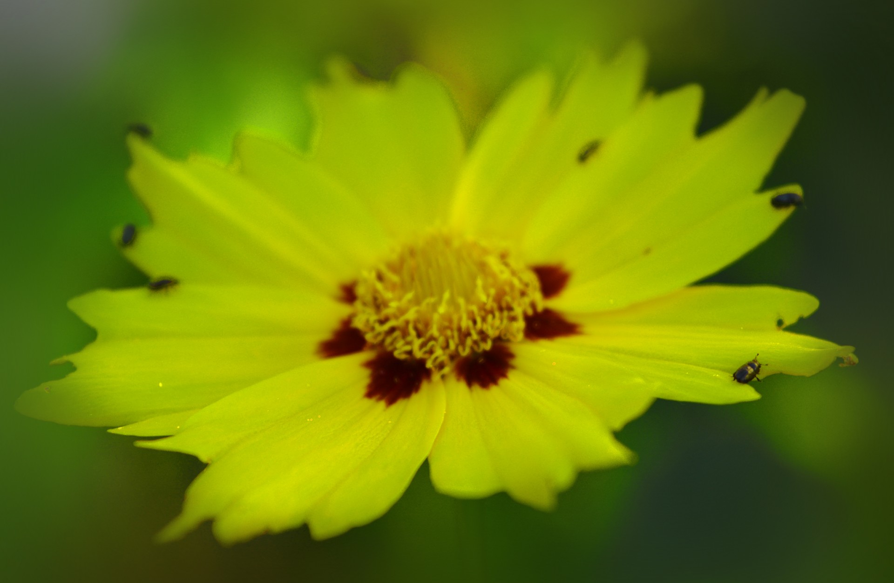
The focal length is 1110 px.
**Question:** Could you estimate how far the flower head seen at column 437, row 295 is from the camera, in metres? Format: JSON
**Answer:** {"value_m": 0.063}

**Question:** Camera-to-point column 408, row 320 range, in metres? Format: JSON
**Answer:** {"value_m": 0.062}

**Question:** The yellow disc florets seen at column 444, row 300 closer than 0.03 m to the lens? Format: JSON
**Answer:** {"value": false}

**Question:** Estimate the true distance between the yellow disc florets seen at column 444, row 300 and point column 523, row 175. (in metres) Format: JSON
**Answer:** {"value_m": 0.014}

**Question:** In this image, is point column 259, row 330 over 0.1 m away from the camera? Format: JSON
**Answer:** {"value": false}

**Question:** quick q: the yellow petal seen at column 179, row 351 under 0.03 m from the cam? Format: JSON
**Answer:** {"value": false}

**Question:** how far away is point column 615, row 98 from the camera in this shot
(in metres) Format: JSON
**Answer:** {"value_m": 0.071}

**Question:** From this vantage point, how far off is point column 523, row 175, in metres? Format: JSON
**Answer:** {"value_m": 0.071}

